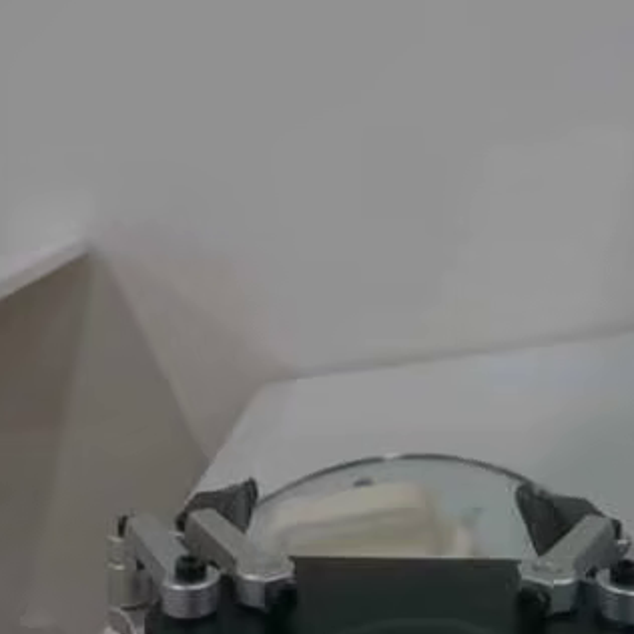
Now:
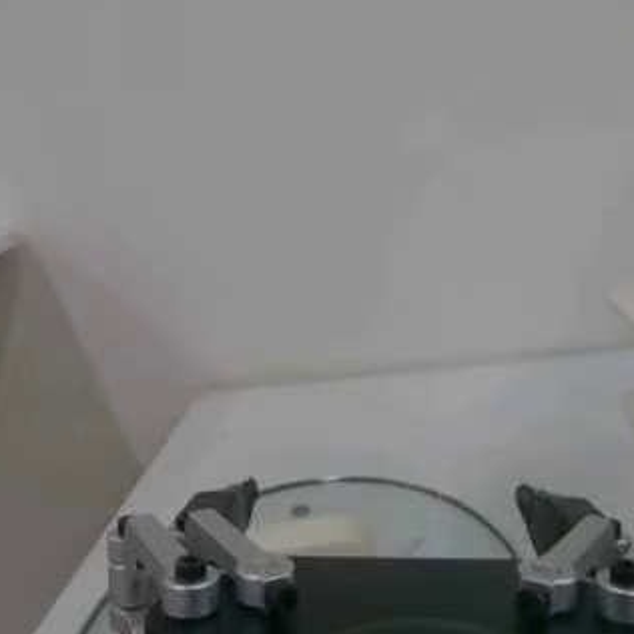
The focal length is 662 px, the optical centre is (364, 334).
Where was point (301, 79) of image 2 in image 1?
[347, 79]
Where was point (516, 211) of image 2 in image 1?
[560, 194]
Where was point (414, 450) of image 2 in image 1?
[469, 428]
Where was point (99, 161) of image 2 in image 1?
[160, 169]
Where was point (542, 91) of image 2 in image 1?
[581, 74]
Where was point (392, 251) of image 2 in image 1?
[440, 240]
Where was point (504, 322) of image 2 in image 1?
[553, 303]
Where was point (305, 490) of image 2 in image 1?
[367, 467]
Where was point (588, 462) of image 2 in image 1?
out of view
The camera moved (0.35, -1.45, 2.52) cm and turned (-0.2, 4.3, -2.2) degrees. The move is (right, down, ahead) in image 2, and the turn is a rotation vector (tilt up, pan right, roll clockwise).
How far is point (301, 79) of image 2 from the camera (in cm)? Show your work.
Match in image 1: (347, 79)
Lens distortion: small
With the camera's turn undone = (347, 79) rotated by (0.2, -4.3, 2.2) degrees = (307, 74)
Shift in x = 307 - 301 = 6 px, too small to triangulate
Estimated depth: about 60.0 cm
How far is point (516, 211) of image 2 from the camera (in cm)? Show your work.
Match in image 1: (560, 194)
Lens distortion: small
With the camera's turn undone = (560, 194) rotated by (0.2, -4.3, 2.2) degrees = (512, 201)
Shift in y = 201 - 211 = -10 px
Pixels from centre = 201 - 334 = -133 px
Depth = (focal length * move down - pixels from centre * move ahead) / shift = (662 * (-1.45) - (-133) * 2.52) / (-10) = (-959.9 - (-335.16)) / (-10) = -624.74 / (-10) = 62.5 cm
